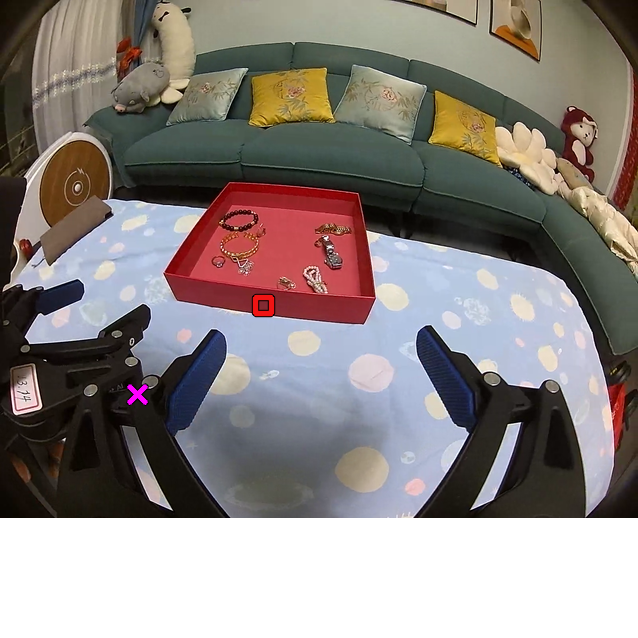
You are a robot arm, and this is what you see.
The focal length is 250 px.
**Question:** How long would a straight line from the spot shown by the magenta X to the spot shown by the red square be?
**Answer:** Somewhere around 8.2 inches.

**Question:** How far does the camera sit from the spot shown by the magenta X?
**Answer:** Somewhere near 2.1 inches.

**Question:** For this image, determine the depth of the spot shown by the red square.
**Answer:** 10.3 inches or so.

